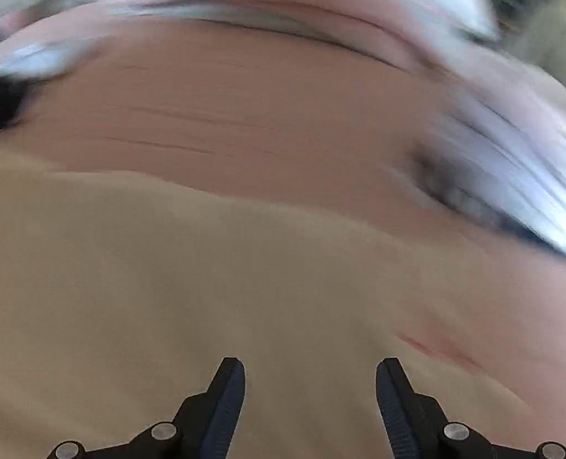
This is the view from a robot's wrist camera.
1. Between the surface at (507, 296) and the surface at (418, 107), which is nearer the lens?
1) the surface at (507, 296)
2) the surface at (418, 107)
1
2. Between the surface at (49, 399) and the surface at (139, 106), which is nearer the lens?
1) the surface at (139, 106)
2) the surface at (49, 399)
2
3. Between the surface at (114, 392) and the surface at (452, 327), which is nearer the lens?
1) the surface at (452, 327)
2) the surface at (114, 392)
2
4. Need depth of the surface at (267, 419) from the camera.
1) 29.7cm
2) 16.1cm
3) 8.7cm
2
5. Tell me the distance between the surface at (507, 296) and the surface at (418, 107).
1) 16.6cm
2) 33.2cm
2
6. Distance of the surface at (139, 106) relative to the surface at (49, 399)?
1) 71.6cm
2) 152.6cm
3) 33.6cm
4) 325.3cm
3
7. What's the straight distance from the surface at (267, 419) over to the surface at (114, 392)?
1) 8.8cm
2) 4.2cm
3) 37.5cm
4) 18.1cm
1
